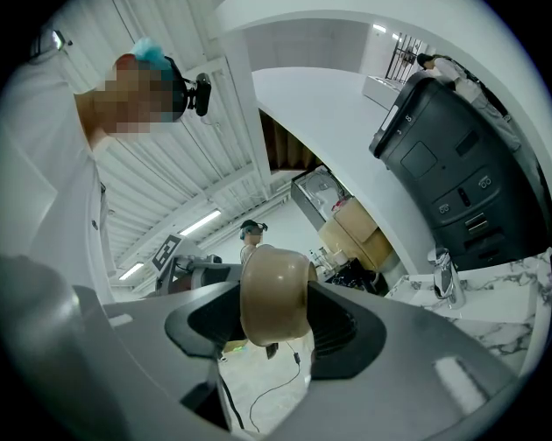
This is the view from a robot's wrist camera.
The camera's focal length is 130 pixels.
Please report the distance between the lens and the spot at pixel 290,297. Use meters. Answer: Somewhere near 0.100 meters.
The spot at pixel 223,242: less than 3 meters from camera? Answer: No
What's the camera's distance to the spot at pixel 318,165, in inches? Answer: That's 72.6 inches.
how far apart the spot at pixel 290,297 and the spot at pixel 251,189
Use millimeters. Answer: Around 3095 millimeters, point to point.
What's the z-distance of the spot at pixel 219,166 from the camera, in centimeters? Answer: 202.3 centimeters or so.
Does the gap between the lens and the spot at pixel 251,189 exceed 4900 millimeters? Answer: No
